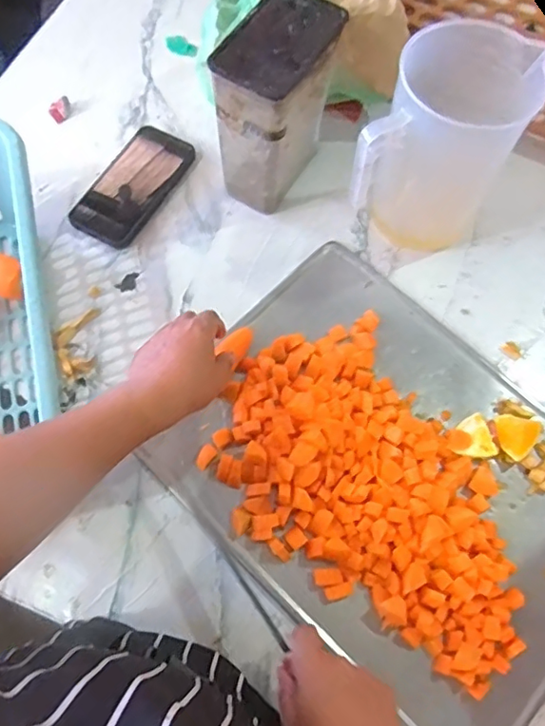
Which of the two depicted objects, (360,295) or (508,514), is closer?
(508,514)

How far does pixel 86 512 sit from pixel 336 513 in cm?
24.1

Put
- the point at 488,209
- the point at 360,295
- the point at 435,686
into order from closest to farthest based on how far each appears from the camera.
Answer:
the point at 435,686
the point at 360,295
the point at 488,209

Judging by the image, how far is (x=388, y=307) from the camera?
2.029 feet

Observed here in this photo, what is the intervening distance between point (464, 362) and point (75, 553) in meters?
0.45

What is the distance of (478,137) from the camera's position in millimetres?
517

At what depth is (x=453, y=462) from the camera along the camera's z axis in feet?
1.80

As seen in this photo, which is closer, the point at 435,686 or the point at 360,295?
the point at 435,686

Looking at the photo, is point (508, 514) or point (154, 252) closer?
point (508, 514)

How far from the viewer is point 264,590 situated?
508mm

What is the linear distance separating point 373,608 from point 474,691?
10.7 centimetres

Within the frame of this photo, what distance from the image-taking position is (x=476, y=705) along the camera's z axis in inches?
18.41

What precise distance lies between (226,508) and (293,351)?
179 mm

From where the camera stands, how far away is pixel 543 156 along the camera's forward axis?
2.358 ft

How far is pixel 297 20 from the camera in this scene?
1.780 feet

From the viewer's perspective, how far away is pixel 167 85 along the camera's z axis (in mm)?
764

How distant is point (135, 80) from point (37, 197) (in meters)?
0.23

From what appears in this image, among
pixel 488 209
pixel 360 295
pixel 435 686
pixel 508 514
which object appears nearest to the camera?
pixel 435 686

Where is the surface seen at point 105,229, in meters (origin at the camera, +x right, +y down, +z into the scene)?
(-0.199, -0.159, 0.665)

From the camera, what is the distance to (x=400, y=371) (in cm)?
60.3

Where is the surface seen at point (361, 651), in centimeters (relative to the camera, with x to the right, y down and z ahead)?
(8.1, 26.3, 49.4)

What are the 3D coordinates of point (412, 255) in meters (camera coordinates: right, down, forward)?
(0.168, -0.129, 0.663)

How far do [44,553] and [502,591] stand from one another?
43.2 centimetres
